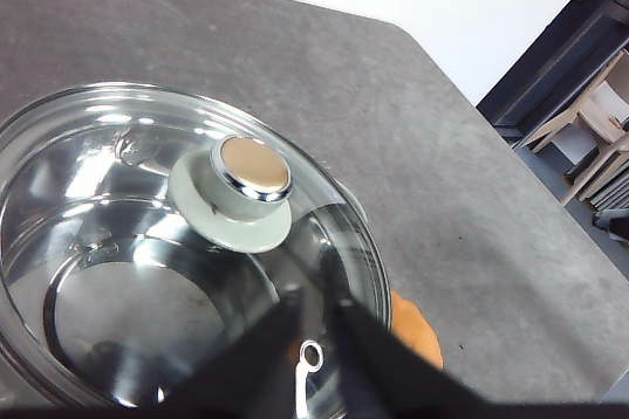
Tell me whether the lid @ (107, 283) is left or right of the end effector. Answer in a sentence. -> The answer is left.
At what distance from the camera does the lid @ (107, 283) appear? No need to be exact. Answer in a sentence. -> It's about 369 mm away.
